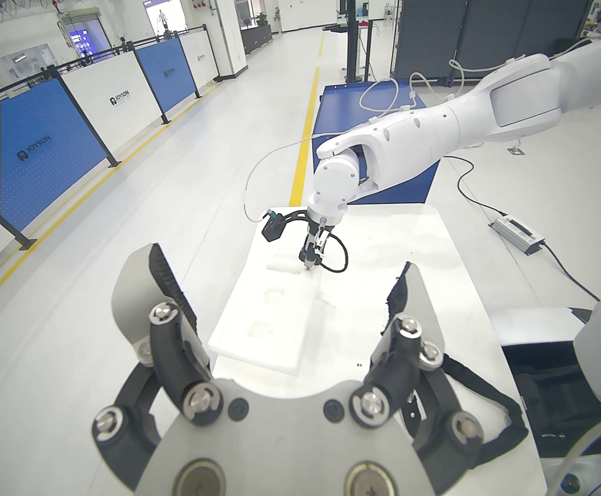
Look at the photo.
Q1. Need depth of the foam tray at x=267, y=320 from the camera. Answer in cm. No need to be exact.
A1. 51 cm

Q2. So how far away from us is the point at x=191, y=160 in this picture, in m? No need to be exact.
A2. 2.65 m

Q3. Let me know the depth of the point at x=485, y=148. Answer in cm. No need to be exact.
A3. 204 cm

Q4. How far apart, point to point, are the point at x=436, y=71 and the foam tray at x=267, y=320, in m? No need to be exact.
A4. 4.60 m

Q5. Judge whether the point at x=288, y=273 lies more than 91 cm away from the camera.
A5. no

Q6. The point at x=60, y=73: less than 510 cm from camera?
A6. yes

